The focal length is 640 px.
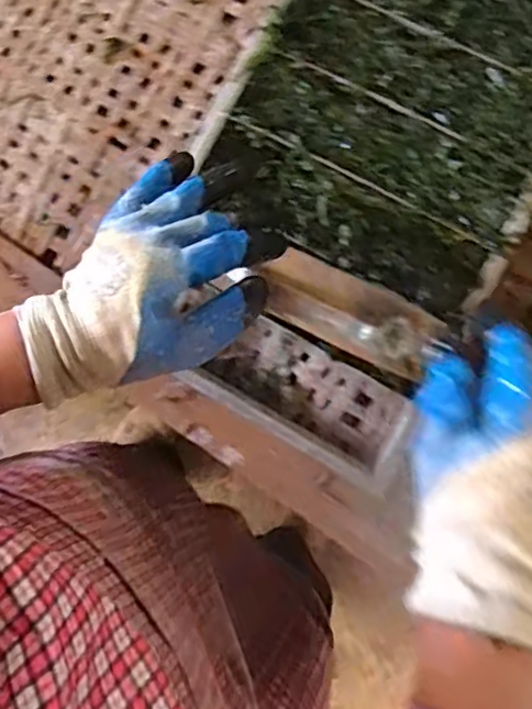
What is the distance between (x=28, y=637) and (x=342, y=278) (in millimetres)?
304

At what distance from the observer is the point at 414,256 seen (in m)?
0.483

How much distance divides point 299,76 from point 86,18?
19.8 cm

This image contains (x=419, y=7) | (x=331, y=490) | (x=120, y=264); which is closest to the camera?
(x=120, y=264)

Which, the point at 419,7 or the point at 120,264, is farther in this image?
the point at 419,7

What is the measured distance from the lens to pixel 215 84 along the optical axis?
49.2cm

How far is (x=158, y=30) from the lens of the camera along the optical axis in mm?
484

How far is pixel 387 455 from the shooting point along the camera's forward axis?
20.69 inches

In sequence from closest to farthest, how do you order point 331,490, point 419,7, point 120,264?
1. point 120,264
2. point 419,7
3. point 331,490

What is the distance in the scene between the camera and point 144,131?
0.507 metres

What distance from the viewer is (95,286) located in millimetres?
376

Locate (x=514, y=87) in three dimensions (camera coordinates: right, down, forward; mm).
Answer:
(184, -196, 439)

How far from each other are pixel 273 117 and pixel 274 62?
4.3 cm

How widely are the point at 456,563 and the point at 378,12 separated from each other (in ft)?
1.192

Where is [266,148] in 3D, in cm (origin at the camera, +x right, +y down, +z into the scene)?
(0.1, -16.2, 47.8)

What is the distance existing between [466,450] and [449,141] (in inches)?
8.82

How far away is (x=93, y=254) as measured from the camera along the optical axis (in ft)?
1.273

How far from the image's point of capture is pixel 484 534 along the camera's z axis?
35.0cm

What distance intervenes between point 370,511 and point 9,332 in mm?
301

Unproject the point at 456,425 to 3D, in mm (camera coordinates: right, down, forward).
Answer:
(102, 31, 375)

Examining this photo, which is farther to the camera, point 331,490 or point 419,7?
point 331,490

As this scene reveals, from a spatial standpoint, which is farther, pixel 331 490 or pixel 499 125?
pixel 331 490

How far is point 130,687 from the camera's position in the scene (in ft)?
0.969
